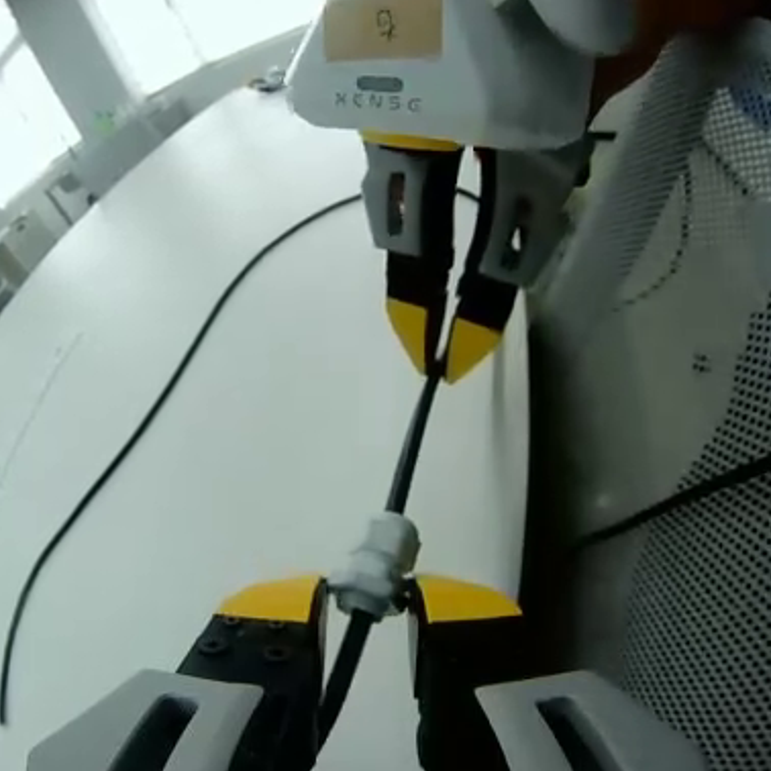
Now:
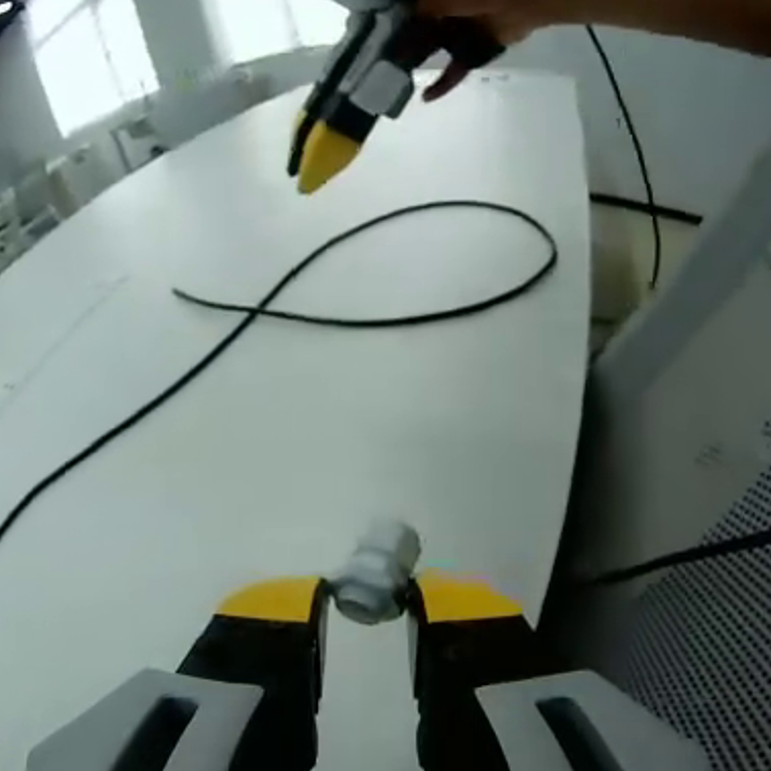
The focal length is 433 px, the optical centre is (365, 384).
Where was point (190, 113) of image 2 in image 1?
[115, 154]
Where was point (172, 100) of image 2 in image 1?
[95, 147]
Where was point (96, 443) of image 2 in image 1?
[86, 502]
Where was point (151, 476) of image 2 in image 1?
[141, 521]
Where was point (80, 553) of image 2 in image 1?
[94, 610]
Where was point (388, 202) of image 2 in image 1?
[314, 202]
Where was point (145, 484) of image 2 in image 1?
[137, 530]
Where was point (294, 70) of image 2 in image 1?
[208, 86]
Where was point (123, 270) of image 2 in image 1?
[79, 327]
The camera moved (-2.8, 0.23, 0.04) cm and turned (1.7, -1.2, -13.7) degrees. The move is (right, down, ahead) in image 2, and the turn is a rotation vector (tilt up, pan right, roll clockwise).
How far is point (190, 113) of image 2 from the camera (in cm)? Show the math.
Match in image 1: (115, 154)
Lens distortion: too large to triangulate
Depth ≈ 122.2 cm
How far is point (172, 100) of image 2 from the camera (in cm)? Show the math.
Match in image 1: (95, 147)
Lens distortion: too large to triangulate
Depth ≈ 117.1 cm
